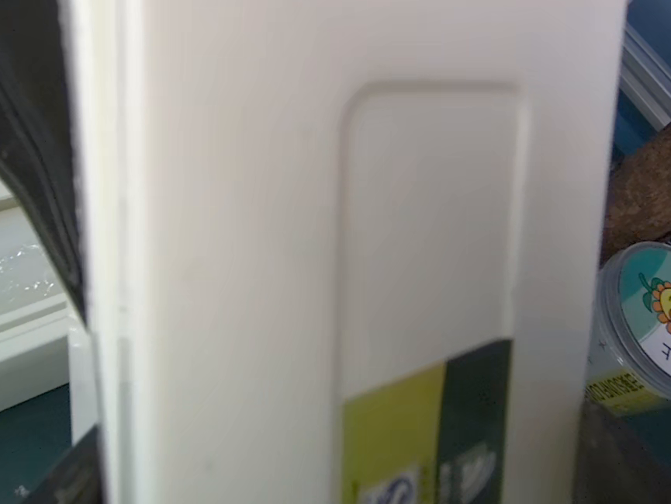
(1) Check which of the closed dispenser located at 323,32 and point 617,369 is farther from the camera.
Solution: Point 617,369
(2) how far between point 174,336 and the closed dispenser located at 323,32
Solution: Approx. 1.4 inches
(3) Find the depth of point 430,440.
Solution: Approx. 3.1 inches
(4) does point 93,325 exceed 5.5 inches in distance from the camera
Solution: No
(5) Camera-to-point 564,57 range?
Solution: Approx. 2.8 inches
